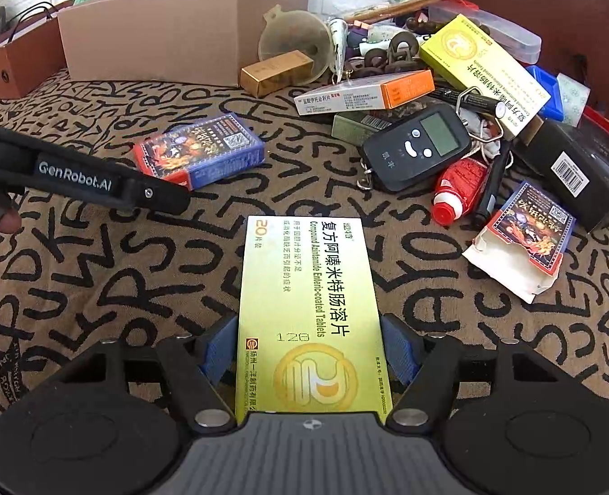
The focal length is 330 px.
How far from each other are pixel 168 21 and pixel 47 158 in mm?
286

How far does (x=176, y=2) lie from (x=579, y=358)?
461 millimetres

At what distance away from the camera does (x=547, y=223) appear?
0.670 feet

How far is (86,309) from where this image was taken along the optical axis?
0.165 m

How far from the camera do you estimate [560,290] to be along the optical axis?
185 millimetres

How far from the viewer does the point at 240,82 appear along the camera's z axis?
1.073 ft

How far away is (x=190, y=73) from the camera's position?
33.2 cm

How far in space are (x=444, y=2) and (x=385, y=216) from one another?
0.292 m

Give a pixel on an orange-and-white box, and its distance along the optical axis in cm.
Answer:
(361, 93), 23.7 cm

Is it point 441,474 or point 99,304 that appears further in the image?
point 99,304

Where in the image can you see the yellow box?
[310, 307]

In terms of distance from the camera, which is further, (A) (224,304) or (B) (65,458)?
(A) (224,304)

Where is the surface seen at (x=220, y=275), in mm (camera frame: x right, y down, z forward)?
(-48, 16, 189)

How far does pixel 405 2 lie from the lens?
1.002 ft

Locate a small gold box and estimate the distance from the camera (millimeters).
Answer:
(276, 70), 318 millimeters

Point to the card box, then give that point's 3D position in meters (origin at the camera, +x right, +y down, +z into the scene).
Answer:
[199,156], at (-0.075, -0.064, 0.225)

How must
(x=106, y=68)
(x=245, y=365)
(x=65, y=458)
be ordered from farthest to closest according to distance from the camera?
(x=106, y=68)
(x=245, y=365)
(x=65, y=458)

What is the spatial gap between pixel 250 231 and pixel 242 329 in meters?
0.052

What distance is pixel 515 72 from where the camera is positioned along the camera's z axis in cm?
23.5

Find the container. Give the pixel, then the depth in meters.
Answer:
[185, 28], 0.288 meters

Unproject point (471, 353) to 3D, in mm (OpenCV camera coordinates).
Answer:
(44, 29, 79)

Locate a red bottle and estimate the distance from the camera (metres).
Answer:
[459,190], 0.229 metres

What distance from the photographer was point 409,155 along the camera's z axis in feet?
0.769
